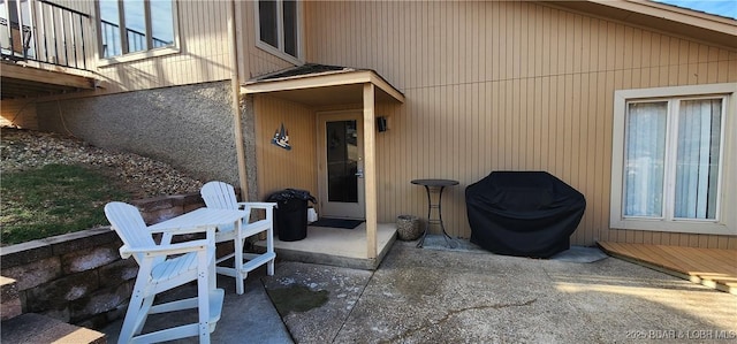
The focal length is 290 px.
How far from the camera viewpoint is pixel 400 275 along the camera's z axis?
341cm

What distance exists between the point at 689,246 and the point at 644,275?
1.36 m

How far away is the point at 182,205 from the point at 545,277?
4.15 metres

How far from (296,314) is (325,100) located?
11.3 feet

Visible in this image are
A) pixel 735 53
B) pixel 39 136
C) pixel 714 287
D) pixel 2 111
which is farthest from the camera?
pixel 2 111

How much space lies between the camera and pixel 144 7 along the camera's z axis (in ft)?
14.1

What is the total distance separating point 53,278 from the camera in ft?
6.92

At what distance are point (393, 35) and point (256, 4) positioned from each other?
2186 mm

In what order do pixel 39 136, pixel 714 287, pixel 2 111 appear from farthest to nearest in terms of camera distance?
pixel 2 111
pixel 39 136
pixel 714 287

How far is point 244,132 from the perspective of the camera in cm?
394

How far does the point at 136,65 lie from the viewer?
4.38m

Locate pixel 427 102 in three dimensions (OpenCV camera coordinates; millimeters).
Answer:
(986, -1148, 4895)

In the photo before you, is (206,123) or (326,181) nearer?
(206,123)

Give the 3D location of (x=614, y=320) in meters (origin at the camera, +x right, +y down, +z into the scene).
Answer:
(2.07, 1.25, 2.48)

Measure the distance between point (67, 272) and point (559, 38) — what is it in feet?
19.9

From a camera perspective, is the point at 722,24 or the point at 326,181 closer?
the point at 722,24

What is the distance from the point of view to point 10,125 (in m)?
5.47

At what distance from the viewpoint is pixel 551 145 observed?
14.4 ft

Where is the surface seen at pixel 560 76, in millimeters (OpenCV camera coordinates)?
(2790, -1391, 4285)

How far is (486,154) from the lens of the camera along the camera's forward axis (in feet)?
15.3

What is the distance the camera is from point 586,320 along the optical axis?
2488 millimetres

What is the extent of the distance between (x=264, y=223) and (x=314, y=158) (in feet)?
8.01

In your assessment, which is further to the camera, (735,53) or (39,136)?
(39,136)
